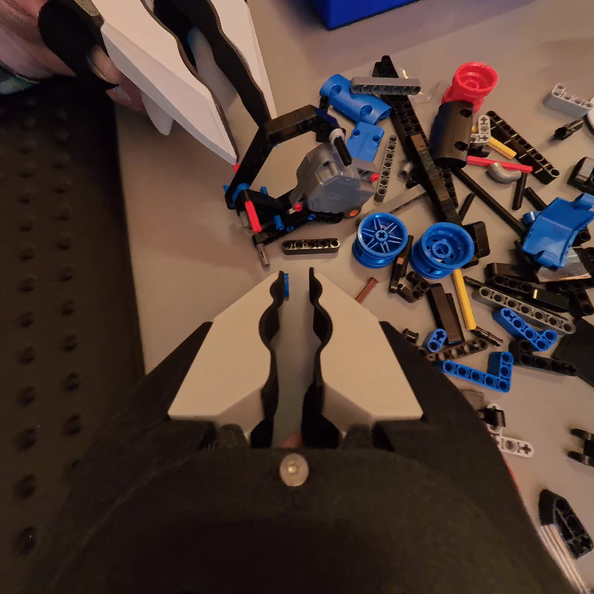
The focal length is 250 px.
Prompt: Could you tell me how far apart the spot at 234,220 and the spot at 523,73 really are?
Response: 27.6cm.

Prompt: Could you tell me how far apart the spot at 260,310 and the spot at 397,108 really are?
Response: 21.0cm.

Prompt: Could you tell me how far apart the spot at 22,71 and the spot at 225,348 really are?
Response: 26.2cm.

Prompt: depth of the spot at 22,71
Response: 17.6cm.

